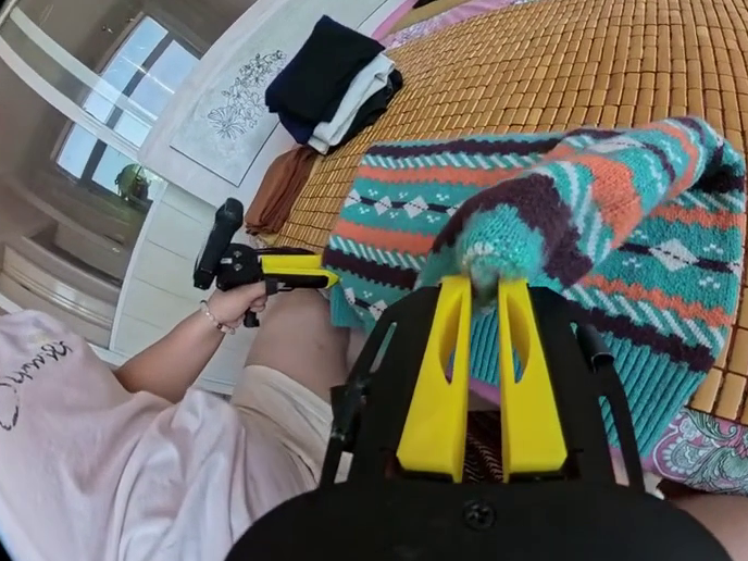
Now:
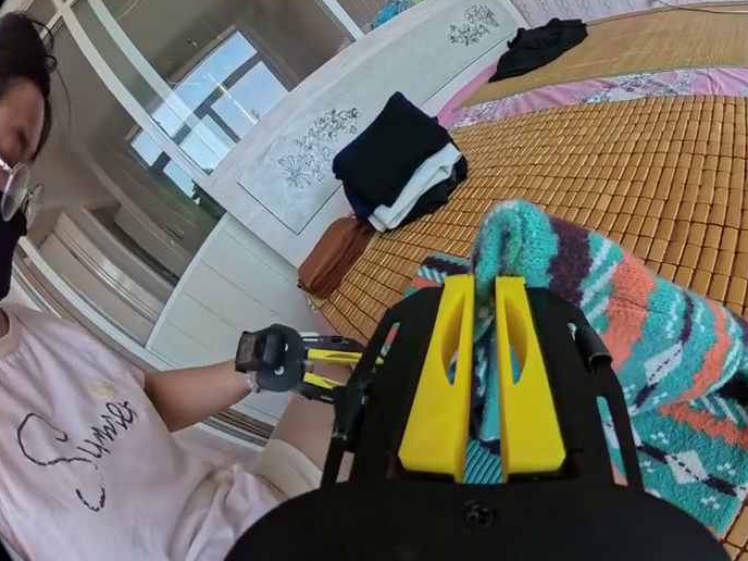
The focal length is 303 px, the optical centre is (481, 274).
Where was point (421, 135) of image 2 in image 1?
[352, 49]
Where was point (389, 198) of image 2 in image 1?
[328, 113]
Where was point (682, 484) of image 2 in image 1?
[674, 270]
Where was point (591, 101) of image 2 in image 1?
[519, 3]
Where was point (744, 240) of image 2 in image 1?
[676, 79]
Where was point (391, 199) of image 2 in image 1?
[330, 114]
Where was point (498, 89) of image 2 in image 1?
[424, 12]
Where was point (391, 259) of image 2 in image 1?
[338, 173]
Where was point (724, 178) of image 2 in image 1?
[651, 40]
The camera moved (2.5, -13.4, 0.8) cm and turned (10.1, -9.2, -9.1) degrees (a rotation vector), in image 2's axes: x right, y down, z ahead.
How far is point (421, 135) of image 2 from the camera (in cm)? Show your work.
Match in image 1: (352, 49)
Lens distortion: too large to triangulate
Depth ≈ 75.4 cm
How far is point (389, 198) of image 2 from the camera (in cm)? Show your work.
Match in image 1: (328, 113)
Lens distortion: too large to triangulate
Depth ≈ 79.2 cm
